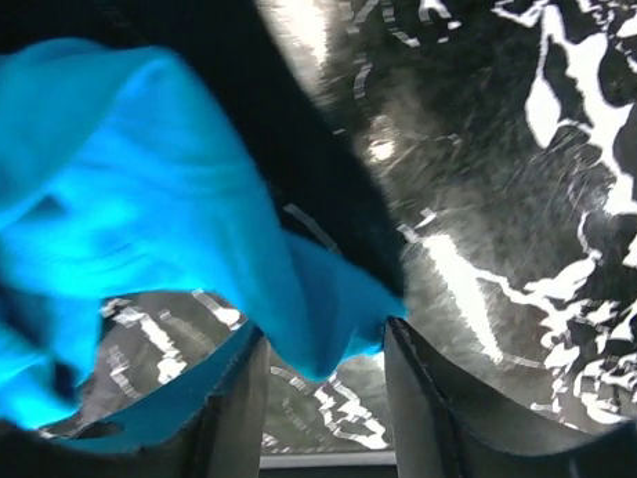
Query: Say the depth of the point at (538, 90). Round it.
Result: 11 centimeters
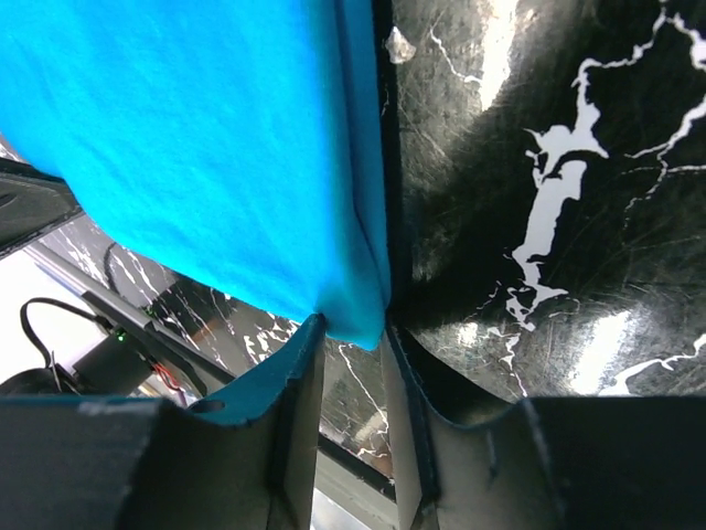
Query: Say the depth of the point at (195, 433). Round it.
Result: 4 centimeters
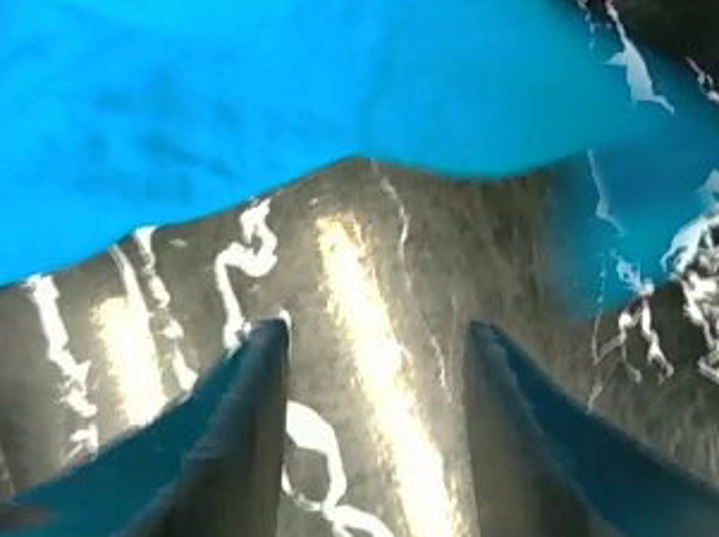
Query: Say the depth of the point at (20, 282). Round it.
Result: 32 centimeters
